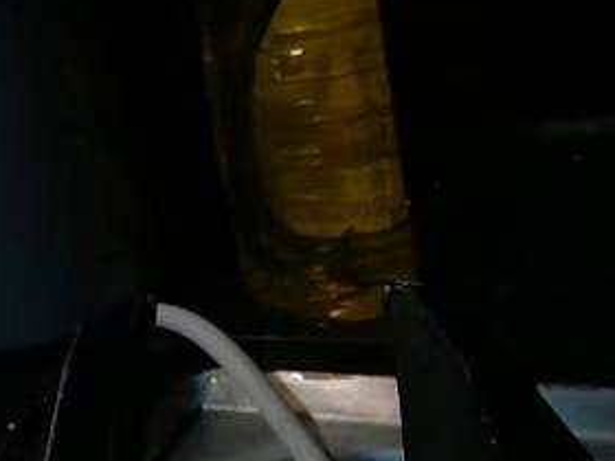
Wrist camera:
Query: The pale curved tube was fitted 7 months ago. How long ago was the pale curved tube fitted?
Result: 7 months ago
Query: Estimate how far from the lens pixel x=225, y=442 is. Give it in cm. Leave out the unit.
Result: 36.5
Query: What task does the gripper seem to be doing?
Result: It seems to be reaching toward a see-through amber object, perhaps to pick it up.
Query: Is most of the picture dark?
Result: Yes, most of it.
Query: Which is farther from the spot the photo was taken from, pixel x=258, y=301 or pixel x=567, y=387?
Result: pixel x=258, y=301
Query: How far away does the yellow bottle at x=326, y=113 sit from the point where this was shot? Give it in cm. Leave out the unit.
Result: 36.7
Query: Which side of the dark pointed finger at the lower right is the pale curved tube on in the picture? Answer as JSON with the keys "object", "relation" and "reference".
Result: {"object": "pale curved tube", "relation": "left of", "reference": "dark pointed finger"}
